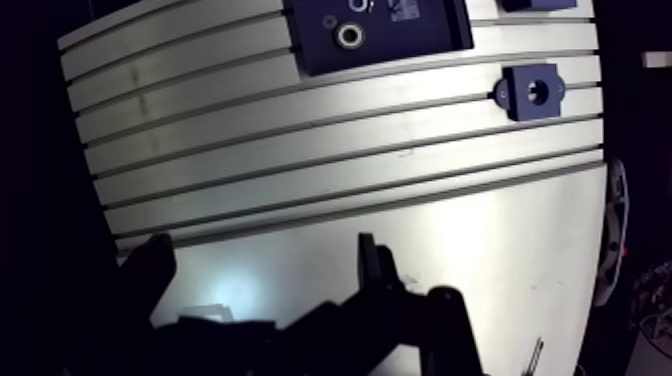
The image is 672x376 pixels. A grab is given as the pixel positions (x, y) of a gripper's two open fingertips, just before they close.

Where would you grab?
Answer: [[528, 59], [535, 122]]

